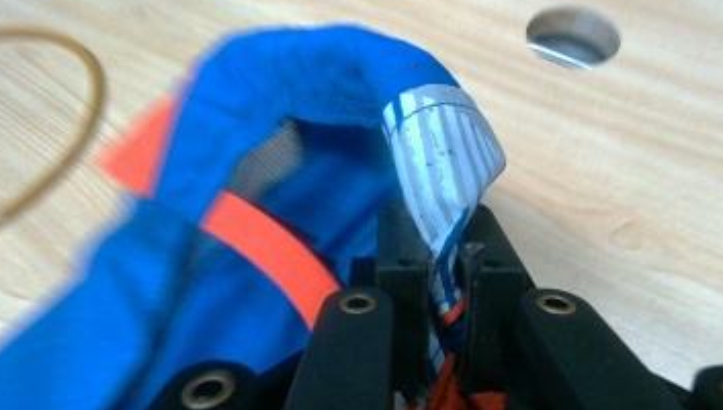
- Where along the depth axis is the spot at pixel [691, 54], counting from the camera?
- 9 in
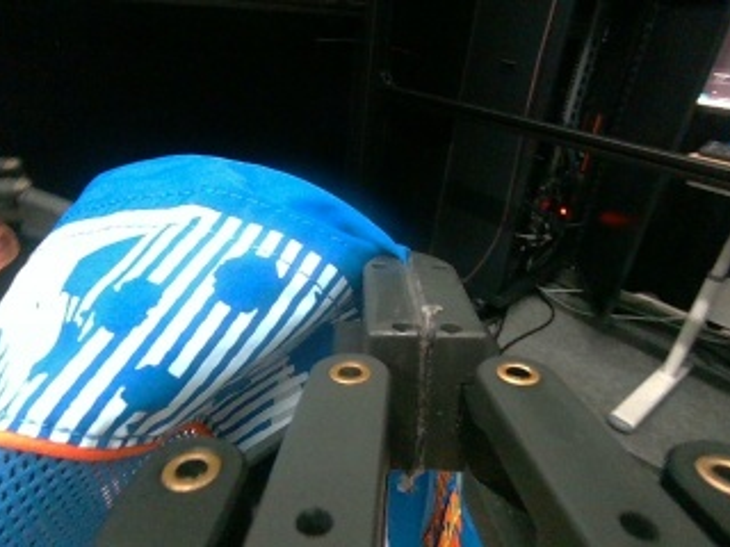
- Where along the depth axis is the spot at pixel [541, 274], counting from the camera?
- 80 in
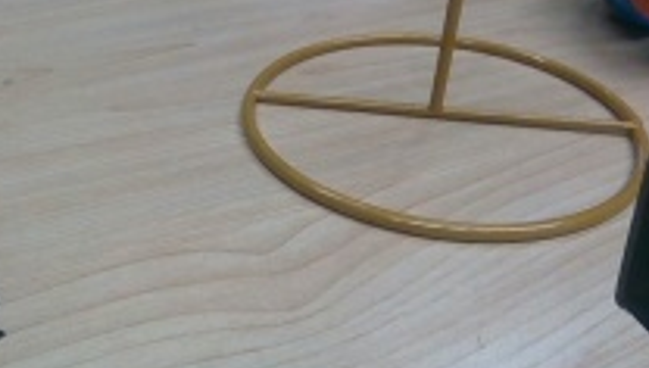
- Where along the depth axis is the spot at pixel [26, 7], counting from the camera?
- 15 in
